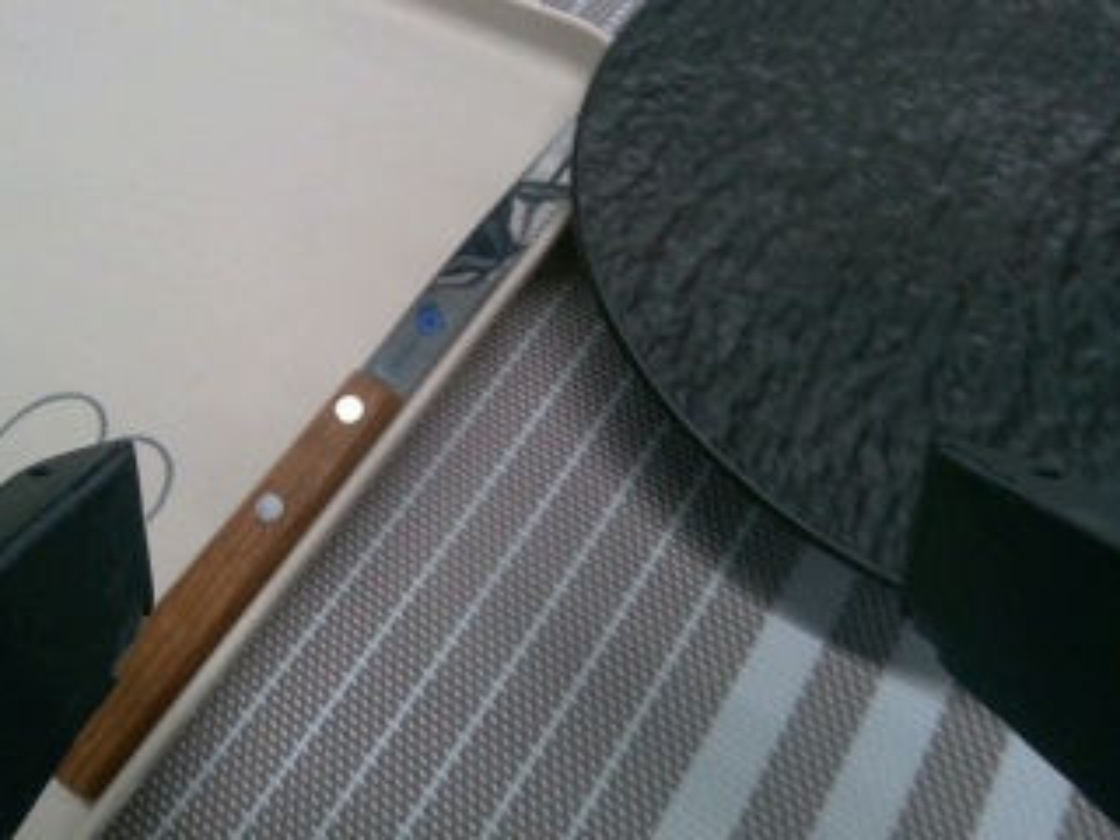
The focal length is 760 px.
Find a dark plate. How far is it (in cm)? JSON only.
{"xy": [887, 176], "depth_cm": 18.6}
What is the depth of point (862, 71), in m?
0.198
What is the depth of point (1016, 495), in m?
0.073
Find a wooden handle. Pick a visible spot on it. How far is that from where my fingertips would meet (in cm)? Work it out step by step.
Where the fingertips would meet: at (510, 463), depth ~ 11.2 cm
Wooden handle: at (197, 614), depth ~ 14.7 cm
Ahead = object depth - fingertip depth = 14.7 - 11.2 = 3.5 cm
Right of the fingertips ~ -5.8 cm
Down from the fingertips ~ 3.1 cm
Total distance = sqrt(ahead**2 + right**2 + down**2) = sqrt(3.5**2 + (-5.8)**2 + 3.1**2) = 7.4 cm
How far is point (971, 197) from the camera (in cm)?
18.2
